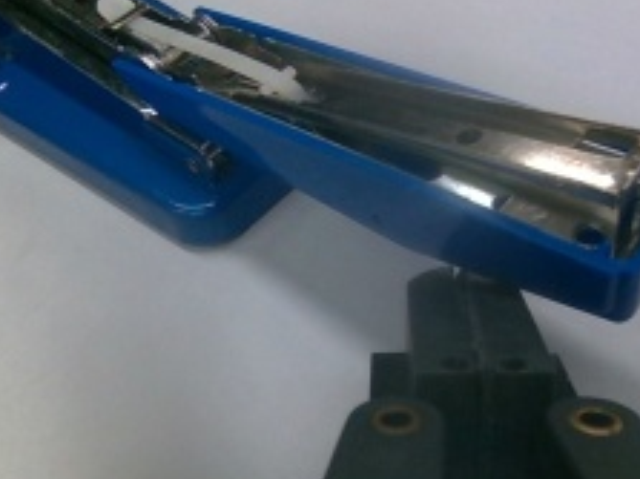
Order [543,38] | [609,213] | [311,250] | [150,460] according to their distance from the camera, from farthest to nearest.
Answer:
[543,38]
[311,250]
[150,460]
[609,213]

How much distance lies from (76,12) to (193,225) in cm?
5.8

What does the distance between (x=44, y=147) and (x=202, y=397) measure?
8.1cm

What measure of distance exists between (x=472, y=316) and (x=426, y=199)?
0.69 inches

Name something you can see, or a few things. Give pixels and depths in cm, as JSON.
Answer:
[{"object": "blue top cover", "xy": [397, 182], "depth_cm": 8.4}]

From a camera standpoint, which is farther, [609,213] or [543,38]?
[543,38]

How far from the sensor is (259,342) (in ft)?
0.42

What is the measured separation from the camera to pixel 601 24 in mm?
180

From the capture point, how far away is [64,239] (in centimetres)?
15.2

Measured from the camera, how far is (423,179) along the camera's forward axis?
0.298 ft

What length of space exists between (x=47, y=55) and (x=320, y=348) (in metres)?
0.10

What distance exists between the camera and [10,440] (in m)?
0.12

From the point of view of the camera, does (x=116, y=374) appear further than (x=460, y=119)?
Yes

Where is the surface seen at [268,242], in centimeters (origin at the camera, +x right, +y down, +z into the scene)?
(-1.1, 0.1, 14.4)

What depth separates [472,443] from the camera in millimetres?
72

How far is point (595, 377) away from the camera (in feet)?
0.37

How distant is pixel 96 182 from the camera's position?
6.18 inches

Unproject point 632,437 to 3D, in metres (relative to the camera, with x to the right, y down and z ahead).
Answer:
(0.033, 0.021, 0.061)
